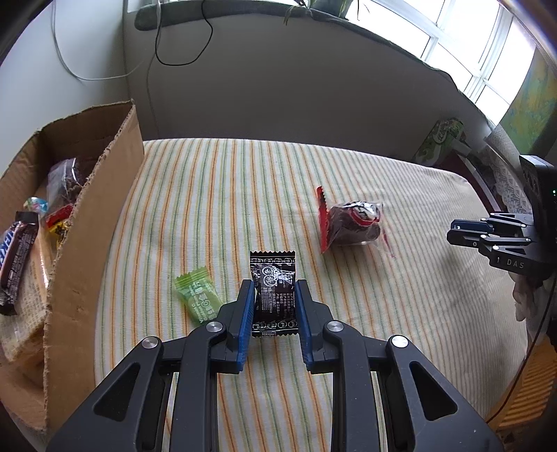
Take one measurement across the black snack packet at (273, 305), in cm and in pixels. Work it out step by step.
True span ≈ 5.0 cm
Opposite edges: (272, 251), (274, 335)
Span in pixels = √((274 − 272)² + (335 − 251)²) = 84 px
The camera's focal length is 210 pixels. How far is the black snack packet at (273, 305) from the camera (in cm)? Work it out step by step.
Distance from the camera = focal length × true span / span in pixels = 210 × 5.0 / 84 = 12.5 cm
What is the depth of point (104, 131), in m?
0.149
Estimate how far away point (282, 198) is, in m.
0.187
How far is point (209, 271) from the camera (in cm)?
14.0
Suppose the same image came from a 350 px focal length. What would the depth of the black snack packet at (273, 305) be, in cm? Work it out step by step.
Distance from the camera = focal length × true span / span in pixels = 350 × 5.0 / 84 = 20.8 cm
